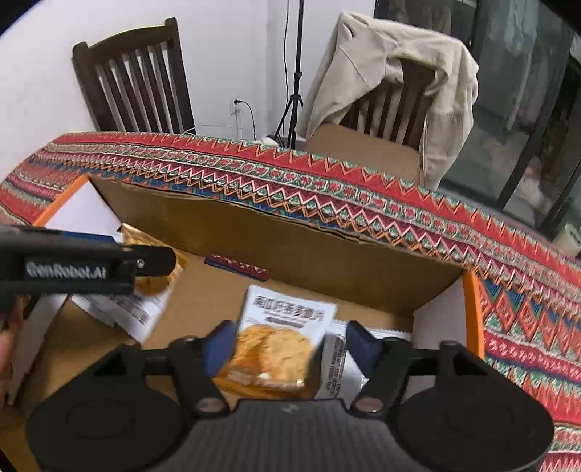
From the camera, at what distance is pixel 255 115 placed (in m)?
1.420

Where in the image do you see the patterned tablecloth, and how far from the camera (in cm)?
[363,196], 28.4 cm

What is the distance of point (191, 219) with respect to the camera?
187 mm

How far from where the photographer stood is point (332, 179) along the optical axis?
298 mm

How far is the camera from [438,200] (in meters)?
0.291

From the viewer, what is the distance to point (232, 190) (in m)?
0.281

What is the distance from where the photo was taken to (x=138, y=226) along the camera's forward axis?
0.721 ft

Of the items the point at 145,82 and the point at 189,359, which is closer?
the point at 189,359

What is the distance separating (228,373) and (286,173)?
0.751ft

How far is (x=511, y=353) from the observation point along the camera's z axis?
17.1cm

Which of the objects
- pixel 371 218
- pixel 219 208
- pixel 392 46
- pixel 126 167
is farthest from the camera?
pixel 392 46

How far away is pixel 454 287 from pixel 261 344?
0.128m

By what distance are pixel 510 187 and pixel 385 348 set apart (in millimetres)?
1989

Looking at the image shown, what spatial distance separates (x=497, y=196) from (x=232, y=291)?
6.621 feet

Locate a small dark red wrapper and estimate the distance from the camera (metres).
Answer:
(236, 267), 0.207 metres

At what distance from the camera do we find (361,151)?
0.778m

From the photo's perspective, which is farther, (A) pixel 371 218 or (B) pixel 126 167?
(B) pixel 126 167

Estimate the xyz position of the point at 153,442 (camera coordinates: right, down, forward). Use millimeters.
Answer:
(-27, 36, 39)

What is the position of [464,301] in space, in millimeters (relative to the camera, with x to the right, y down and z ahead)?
(102, 23, 134)
